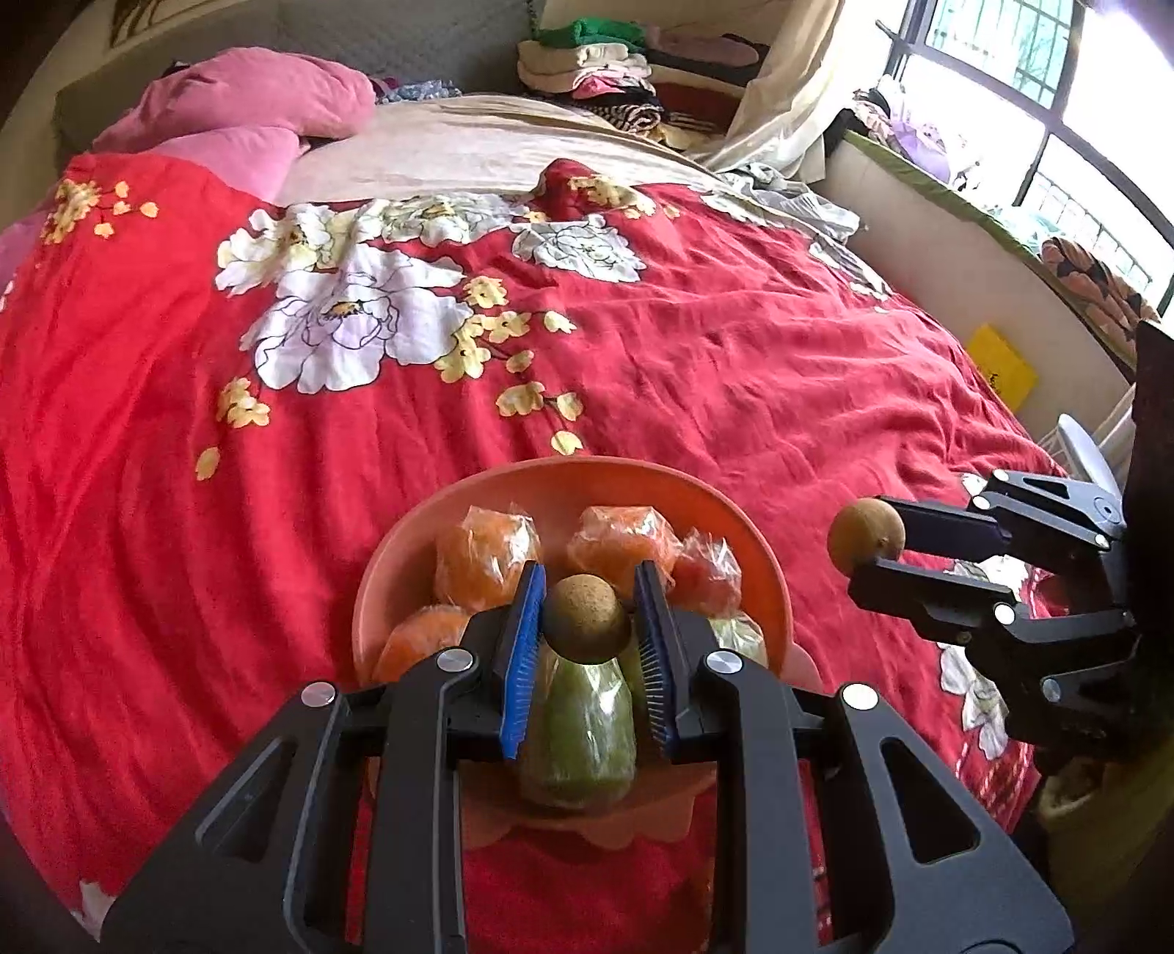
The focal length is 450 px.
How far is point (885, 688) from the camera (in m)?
0.15
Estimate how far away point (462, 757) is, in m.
0.06
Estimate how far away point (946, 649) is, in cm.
15.9
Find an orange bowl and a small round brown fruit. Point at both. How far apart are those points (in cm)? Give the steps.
Orange bowl: at (412, 557), depth ≈ 15.0 cm
Small round brown fruit: at (585, 618), depth ≈ 10.3 cm
Difference across the image ≈ 6.2 cm
Depth difference = 15.0 - 10.3 = 4.7 cm
Distance = √(difference across the image² + depth difference²) = √(6.2² + 4.7²) = 7.8 cm
